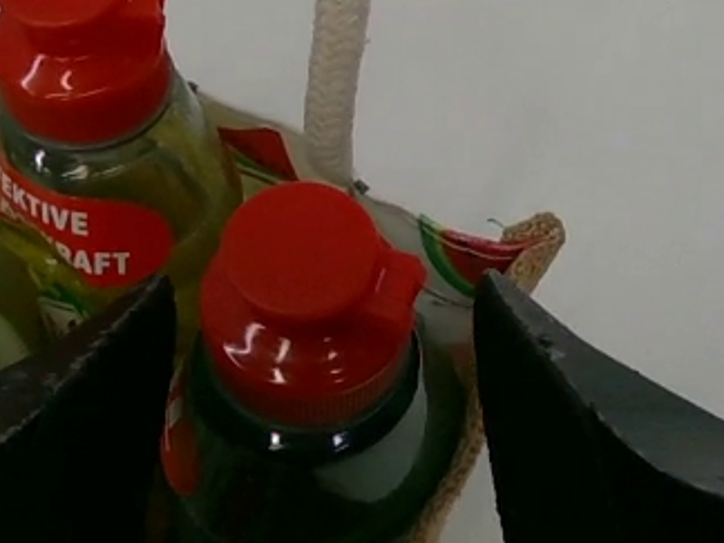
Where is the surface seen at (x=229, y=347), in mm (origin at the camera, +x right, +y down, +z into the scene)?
(-18, 10, 119)

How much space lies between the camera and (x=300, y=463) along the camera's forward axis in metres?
0.135

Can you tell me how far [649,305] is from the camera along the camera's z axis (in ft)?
1.144

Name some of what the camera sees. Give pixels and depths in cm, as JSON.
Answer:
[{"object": "dark green bottle", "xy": [298, 459], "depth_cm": 13.4}]

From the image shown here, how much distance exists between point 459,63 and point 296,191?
0.985 ft

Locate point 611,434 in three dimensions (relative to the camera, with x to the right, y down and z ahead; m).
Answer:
(0.024, 0.015, 0.086)

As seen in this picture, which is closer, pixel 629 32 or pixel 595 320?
pixel 595 320

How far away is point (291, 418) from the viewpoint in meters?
0.127

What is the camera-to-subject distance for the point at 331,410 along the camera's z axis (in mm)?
125

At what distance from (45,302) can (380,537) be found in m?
0.093

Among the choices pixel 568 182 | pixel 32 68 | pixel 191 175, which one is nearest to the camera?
pixel 32 68

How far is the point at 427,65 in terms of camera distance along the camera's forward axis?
0.399 meters

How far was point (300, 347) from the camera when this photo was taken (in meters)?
0.117

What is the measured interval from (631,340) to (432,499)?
208 millimetres

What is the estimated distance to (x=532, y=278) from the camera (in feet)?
0.581

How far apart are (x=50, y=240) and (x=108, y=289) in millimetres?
15

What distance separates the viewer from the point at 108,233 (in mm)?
159

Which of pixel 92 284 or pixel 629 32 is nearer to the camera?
pixel 92 284
